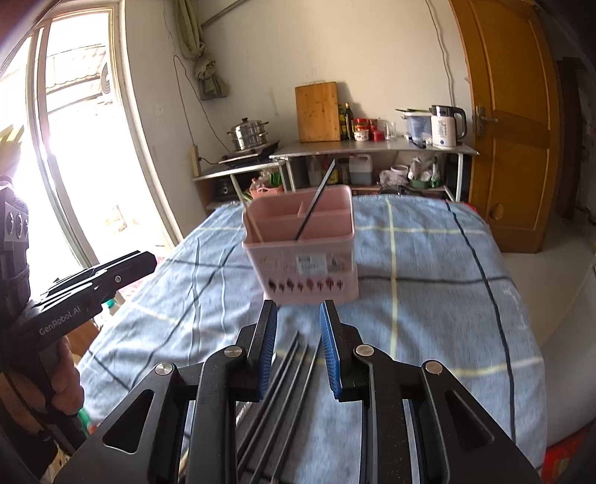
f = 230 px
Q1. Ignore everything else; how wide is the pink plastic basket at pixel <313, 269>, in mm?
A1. Around 137 millimeters

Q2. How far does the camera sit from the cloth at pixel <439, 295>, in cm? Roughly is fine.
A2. Around 28 centimeters

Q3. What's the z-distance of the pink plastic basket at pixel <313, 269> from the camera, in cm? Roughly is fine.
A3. Around 30 centimeters

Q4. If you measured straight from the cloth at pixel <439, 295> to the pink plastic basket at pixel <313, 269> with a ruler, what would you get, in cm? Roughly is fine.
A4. Around 19 centimeters

